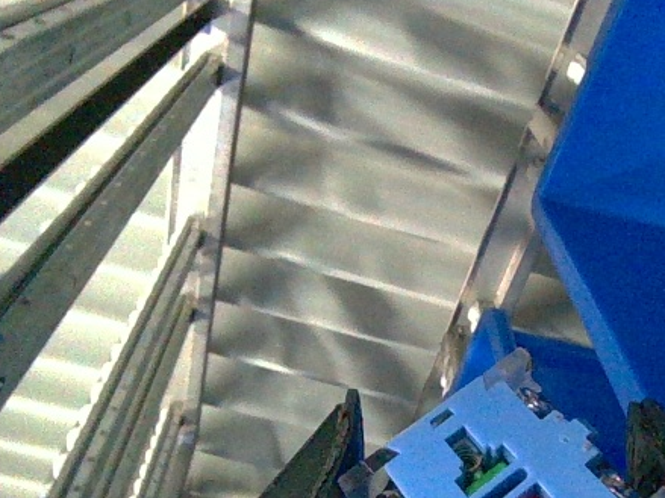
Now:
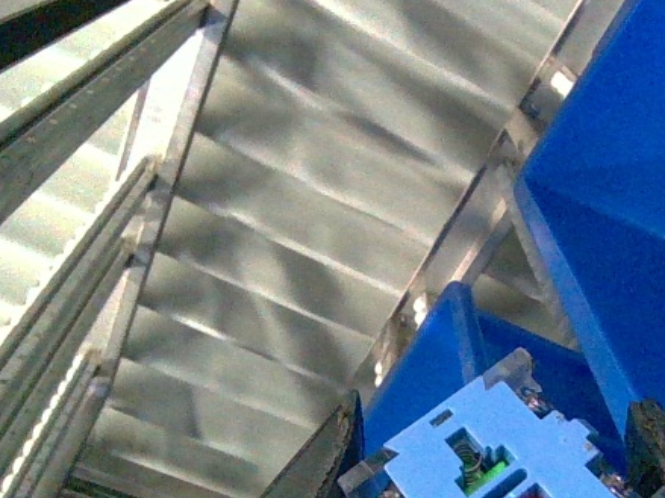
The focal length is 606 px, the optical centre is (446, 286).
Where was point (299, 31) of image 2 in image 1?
[311, 69]
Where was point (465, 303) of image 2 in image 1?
[503, 327]
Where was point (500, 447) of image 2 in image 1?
moved
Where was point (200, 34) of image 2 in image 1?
[219, 92]
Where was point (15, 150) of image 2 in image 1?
[53, 261]
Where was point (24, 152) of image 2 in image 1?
[62, 260]
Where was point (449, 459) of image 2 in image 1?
moved
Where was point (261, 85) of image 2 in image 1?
[286, 128]
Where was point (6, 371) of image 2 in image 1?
[91, 449]
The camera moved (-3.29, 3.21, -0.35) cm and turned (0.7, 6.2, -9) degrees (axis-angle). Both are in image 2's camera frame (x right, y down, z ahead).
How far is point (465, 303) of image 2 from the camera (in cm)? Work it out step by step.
Match in image 1: (503, 327)
Lens distortion: small
With the camera's turn undone = (503, 327) rotated by (-0.7, -6.2, 9) degrees = (430, 338)
Disparity in x = 430 − 465 = -35 px
Pixels from centre = 430 − 446 = -16 px
Depth = (focal length × move right − pixels from centre × move ahead) / disparity = (606 × (-3.29) − (-16) × (-0.35)) / (-35) = (-1993.74 − 5.6) / (-35) = -1999.34 / (-35) = 57.1 cm
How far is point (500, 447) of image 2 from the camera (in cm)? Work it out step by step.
Match in image 1: it moved, so can't triangulate
Depth by eye ≈ 8.7 cm
